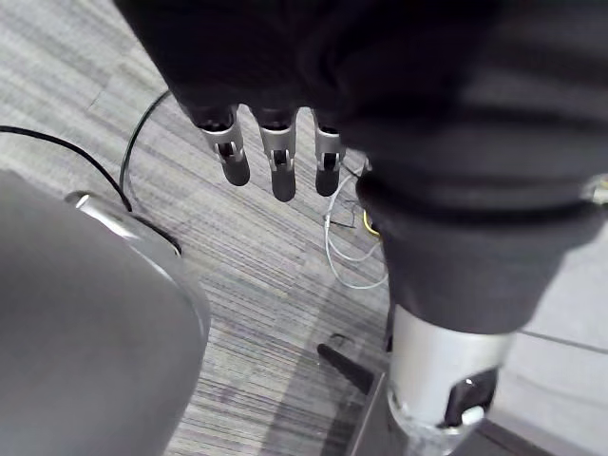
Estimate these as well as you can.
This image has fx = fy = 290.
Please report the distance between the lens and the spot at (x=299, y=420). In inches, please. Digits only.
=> 24.1
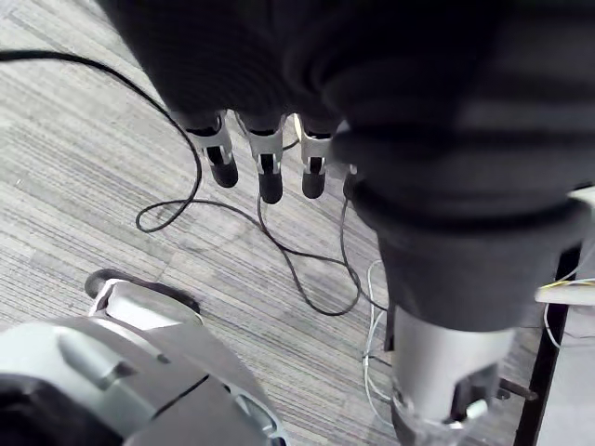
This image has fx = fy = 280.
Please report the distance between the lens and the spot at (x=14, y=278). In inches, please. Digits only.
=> 17.2
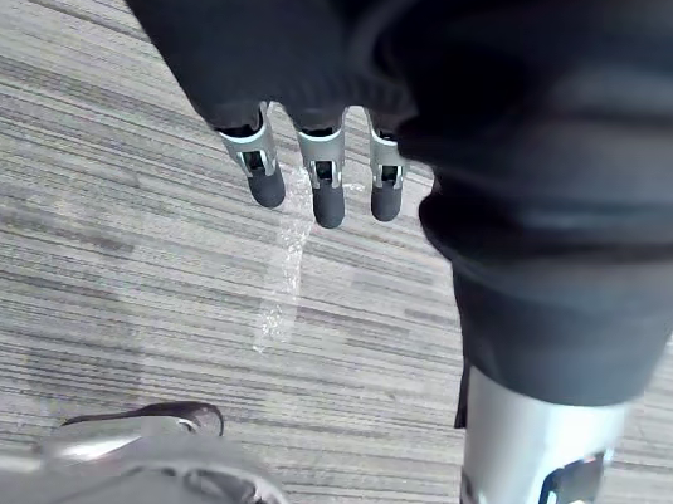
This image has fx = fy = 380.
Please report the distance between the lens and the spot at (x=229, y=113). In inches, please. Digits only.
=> 4.2
